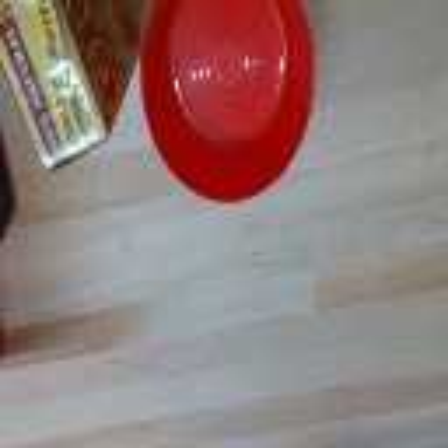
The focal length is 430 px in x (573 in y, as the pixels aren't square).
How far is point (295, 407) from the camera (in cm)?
44.7
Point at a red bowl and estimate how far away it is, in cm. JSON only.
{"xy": [229, 85], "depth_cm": 33.0}
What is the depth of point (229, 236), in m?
0.375
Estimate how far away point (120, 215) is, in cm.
36.7
